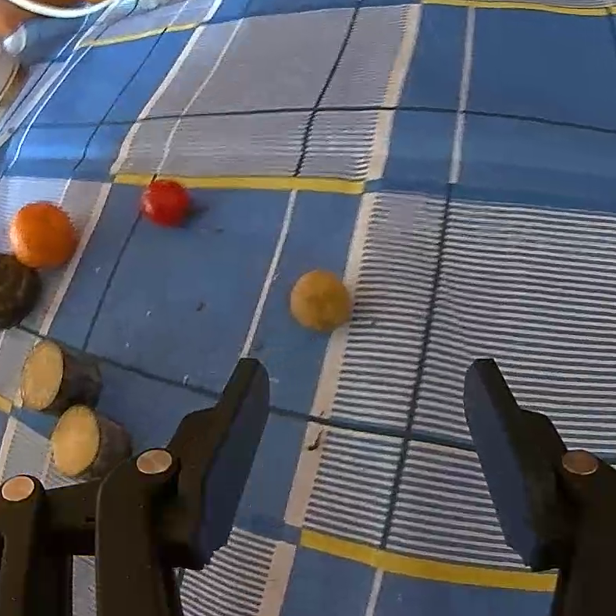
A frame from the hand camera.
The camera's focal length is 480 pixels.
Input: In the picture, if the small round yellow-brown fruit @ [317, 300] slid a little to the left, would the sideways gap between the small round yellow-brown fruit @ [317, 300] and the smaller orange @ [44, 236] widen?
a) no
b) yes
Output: a
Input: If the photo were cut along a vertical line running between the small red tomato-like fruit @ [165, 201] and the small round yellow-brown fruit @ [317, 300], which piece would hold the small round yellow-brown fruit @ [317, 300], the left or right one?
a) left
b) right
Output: b
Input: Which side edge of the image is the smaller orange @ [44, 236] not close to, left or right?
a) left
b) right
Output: b
